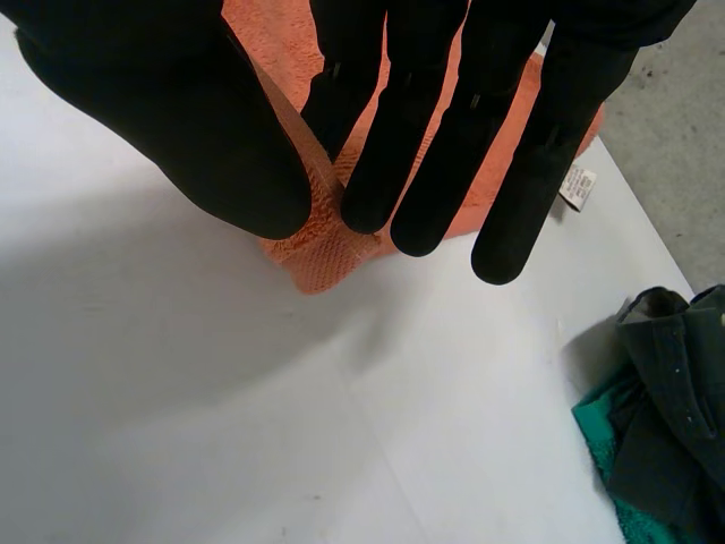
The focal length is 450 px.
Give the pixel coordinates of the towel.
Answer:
[317,245]

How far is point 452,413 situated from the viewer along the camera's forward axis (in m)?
0.19

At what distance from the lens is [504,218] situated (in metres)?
0.12

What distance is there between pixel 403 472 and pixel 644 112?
56.4 cm

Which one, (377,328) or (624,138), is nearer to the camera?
(377,328)

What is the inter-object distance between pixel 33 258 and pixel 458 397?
0.17 metres

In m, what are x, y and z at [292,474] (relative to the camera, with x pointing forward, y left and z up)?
(0.143, 0.021, -0.066)

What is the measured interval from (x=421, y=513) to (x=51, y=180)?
0.17 meters

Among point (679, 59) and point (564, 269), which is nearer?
point (564, 269)

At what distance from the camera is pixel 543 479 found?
21.0 cm

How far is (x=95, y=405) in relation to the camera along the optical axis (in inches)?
4.73

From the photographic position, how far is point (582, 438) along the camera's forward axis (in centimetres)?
24.2

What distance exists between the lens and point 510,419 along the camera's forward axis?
214mm

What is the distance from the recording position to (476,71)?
117 millimetres

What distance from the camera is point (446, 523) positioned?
0.17 meters

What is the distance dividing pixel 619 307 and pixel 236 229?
1.006ft

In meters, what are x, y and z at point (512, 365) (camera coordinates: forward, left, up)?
(0.232, -0.080, -0.051)

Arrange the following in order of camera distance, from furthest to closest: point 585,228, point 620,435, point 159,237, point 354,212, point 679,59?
1. point 679,59
2. point 585,228
3. point 620,435
4. point 159,237
5. point 354,212
